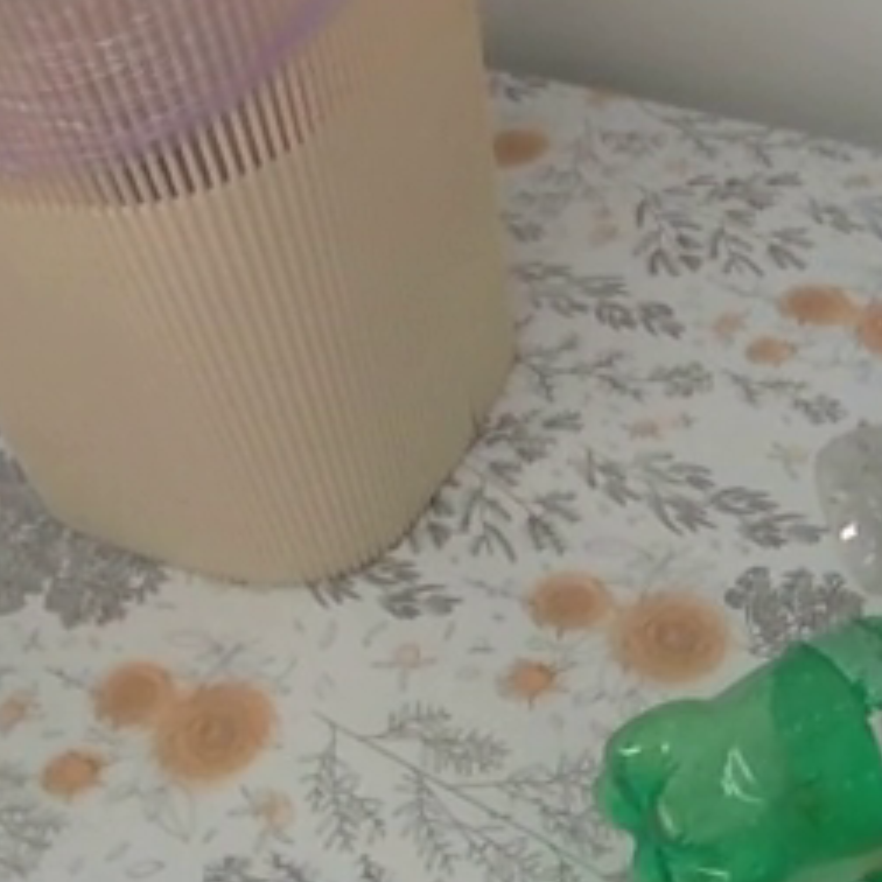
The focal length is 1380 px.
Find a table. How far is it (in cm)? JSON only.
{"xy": [292, 855], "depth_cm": 46.7}
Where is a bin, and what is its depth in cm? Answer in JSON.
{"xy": [253, 299], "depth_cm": 47.0}
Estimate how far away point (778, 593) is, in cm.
50.9
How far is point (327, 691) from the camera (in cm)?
52.1
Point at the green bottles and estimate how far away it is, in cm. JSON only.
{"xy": [799, 754], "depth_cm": 39.2}
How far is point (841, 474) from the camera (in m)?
0.515
